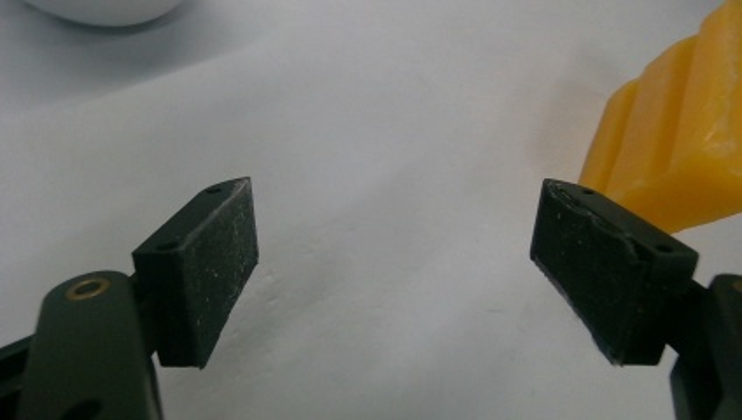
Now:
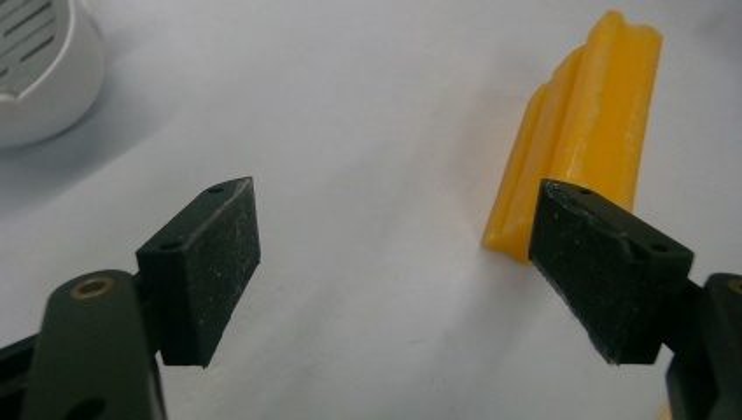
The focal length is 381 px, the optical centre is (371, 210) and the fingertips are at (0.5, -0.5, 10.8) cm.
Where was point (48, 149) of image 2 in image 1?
[116, 43]
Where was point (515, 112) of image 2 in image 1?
[595, 108]
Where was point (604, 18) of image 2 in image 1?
[725, 5]
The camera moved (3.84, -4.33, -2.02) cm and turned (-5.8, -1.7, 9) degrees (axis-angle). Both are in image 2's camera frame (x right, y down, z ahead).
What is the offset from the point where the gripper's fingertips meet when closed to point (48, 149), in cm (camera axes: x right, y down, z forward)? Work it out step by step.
Same point in image 1: (116, 43)
Lens distortion: small
Without the rotation = (116, 43) rotated by (5.8, 1.7, -9) degrees = (95, 42)
Disparity in y = 42 − 149 = -107 px
Pixels from centre = 42 − 210 = -168 px
Depth = (focal length × move down − pixels from centre × move ahead) / disparity = (381 × (-4.33) − (-168) × (-2.02)) / (-107) = (-1649.73 − 339.36) / (-107) = -1989.09 / (-107) = 18.6 cm
Right of the camera ≈ -16.0 cm
Down from the camera ≈ -3.0 cm
Offset = (right, down, depth) − fingertips = (-16.0, -3.0, 18.6) − (0.5, -0.5, 10.8) = (-16.5, -2.5, 7.8) cm
If I closed now, would that point be between the fingertips? no
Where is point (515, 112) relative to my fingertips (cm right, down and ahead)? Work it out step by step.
Same point in image 1: (595, 108)
Lens distortion: small
Without the rotation = (595, 108) rotated by (5.8, 1.7, -9) degrees = (596, 26)
Disparity in y = 26 − 112 = -86 px
Pixels from centre = 26 − 210 = -184 px
Depth = (focal length × move down − pixels from centre × move ahead) / disparity = (381 × (-4.33) − (-184) × (-2.02)) / (-86) = (-1649.73 − 371.68) / (-86) = -2021.41 / (-86) = 23.5 cm
Right of the camera = (x − centre x) × depth / focal length = (515 − 371) × 23.5 / 381 = 8.9 cm
Down from the camera = (y − centre y) × depth / focal length = (112 − 210) × 23.5 / 381 = -6.0 cm
Offset = (right, down, depth) − fingertips = (8.9, -6.0, 23.5) − (0.5, -0.5, 10.8) = (8.4, -5.5, 12.7) cm
If I closed now, would that point be between the fingertips? no
